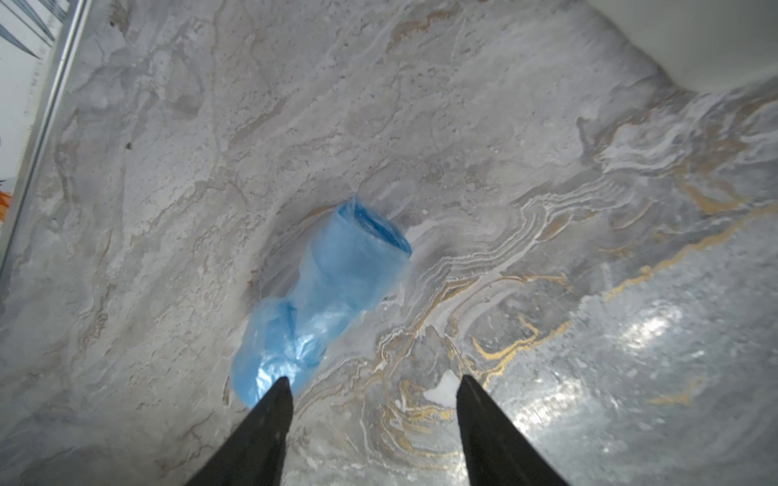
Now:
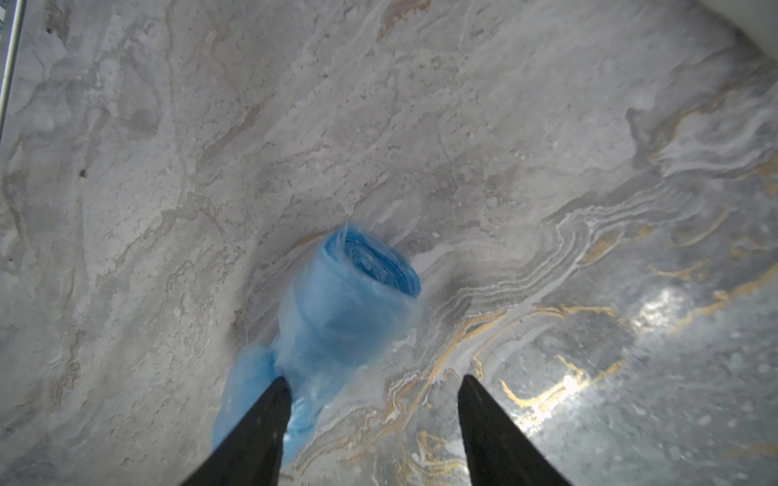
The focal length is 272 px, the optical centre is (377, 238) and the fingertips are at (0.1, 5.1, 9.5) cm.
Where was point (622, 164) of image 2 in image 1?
[572, 161]
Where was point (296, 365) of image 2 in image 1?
[311, 308]
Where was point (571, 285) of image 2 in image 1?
[530, 257]
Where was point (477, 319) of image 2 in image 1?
[455, 283]
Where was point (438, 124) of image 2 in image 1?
[431, 121]
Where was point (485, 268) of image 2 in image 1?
[463, 240]
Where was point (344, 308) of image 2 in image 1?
[355, 258]
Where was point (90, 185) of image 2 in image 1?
[134, 156]
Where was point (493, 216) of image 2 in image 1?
[471, 198]
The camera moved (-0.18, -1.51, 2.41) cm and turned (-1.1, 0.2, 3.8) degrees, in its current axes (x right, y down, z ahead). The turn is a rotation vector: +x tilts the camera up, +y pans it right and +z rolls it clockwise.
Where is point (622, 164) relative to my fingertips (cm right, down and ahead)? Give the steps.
Same point in image 1: (572, 161)
Lens distortion: small
With the camera's turn undone = (572, 161) rotated by (1.1, -0.2, -3.8) degrees = (566, 143)
Disparity in x = 566 - 622 = -56 px
Pixels from centre = 566 - 377 = 189 px
Depth = (focal length · move right - pixels from centre · move ahead) / disparity = (272 · (-0.18) - 189 · 2.41) / (-56) = (-48.96 - 455.49) / (-56) = -504.45 / (-56) = 9.0 cm
Right of the camera ≈ 8.2 cm
Down from the camera ≈ -2.3 cm
From the fingertips = (right, down, depth) - fingertips = (8.2, -2.3, 9.0) - (0.1, 5.1, 9.5) = (8.1, -7.4, -0.5) cm
Between the fingers? no
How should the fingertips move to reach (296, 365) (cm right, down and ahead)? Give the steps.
Same point in image 1: (311, 308)
Lens distortion: small
With the camera's turn undone = (311, 308) rotated by (1.1, -0.2, -3.8) degrees = (315, 307)
Disparity in y = 307 - 365 = -58 px
Pixels from centre = 307 - 238 = 69 px
Depth = (focal length · move down - pixels from centre · move ahead) / disparity = (272 · (-1.51) - 69 · 2.41) / (-58) = (-410.72 - 166.29) / (-58) = -577.01 / (-58) = 9.9 cm
Right of the camera ≈ -2.9 cm
Down from the camera ≈ 4.3 cm
From the fingertips = (right, down, depth) - fingertips = (-2.9, 4.3, 9.9) - (0.1, 5.1, 9.5) = (-3.0, -0.8, 0.4) cm
Between the fingers? maybe
